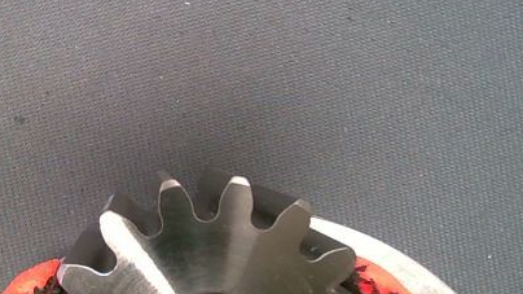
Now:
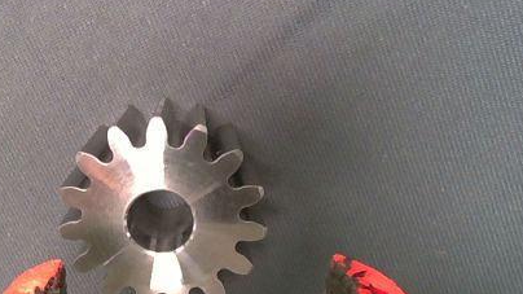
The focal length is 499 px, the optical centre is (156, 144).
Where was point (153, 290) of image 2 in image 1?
out of view
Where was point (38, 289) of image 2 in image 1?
on the gripper
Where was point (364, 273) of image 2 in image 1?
on the gripper
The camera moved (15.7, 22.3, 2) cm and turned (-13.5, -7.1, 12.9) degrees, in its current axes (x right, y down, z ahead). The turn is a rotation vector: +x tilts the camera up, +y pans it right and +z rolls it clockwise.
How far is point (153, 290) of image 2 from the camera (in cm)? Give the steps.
Match in image 1: out of view, so can't triangulate
Estimated depth ≈ 13.2 cm
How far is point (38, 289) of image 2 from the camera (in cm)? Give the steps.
Match in image 1: it moves with the camera, so can't triangulate
Estimated depth ≈ 8.1 cm
